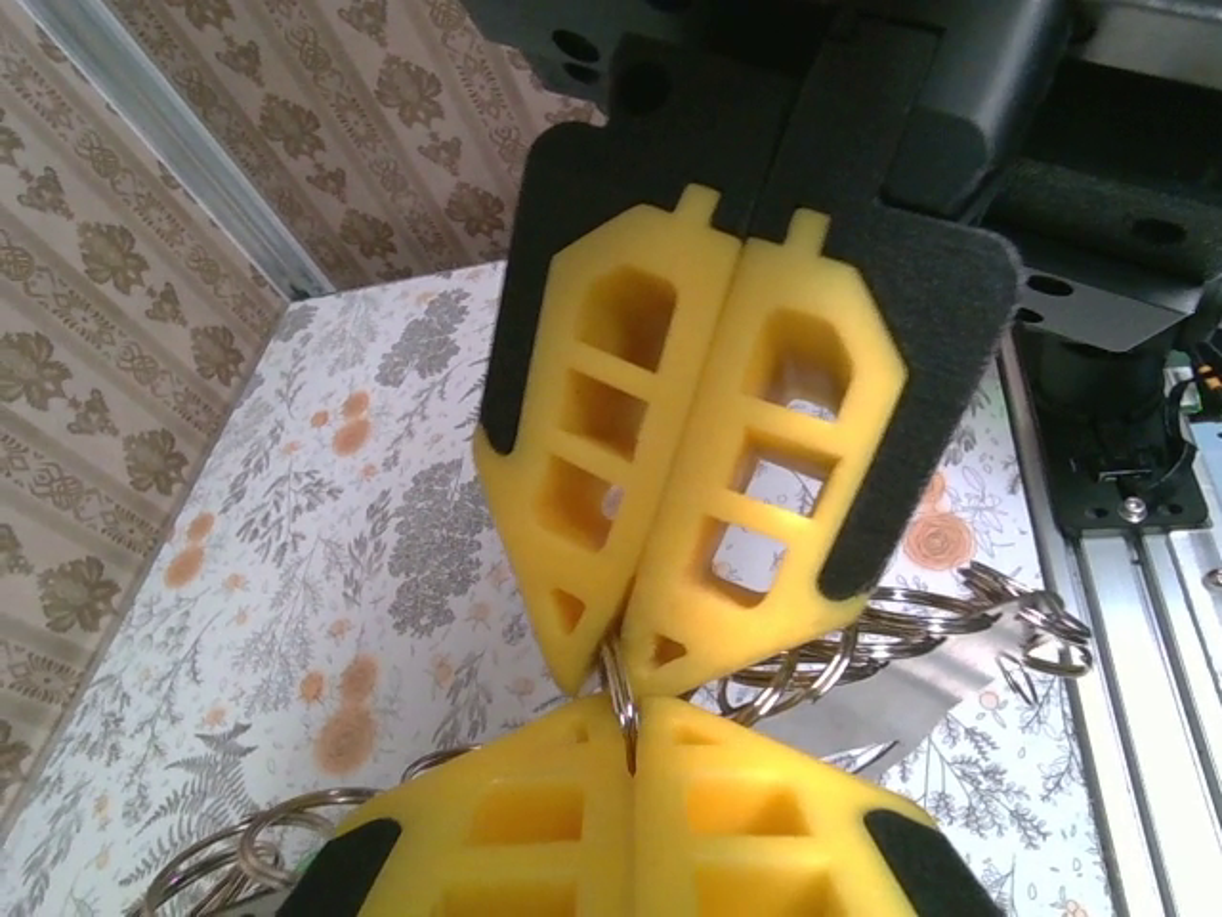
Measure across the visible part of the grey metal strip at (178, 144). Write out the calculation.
Physical span ≈ 5.5 cm
Opposite edges: (162, 159), (202, 124)
Span in pixels = √((202 − 162)² + (159 − 124)²) = 53 px
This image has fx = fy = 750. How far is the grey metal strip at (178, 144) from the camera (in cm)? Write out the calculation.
Depth = focal length × physical span ÷ span in pixels = 750 × 5.5 ÷ 53 = 77.8 cm
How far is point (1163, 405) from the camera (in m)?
0.430
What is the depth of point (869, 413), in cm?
7.5
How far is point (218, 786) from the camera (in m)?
0.506
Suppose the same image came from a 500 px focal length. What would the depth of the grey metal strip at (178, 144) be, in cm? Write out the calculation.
Depth = focal length × physical span ÷ span in pixels = 500 × 5.5 ÷ 53 = 51.9 cm
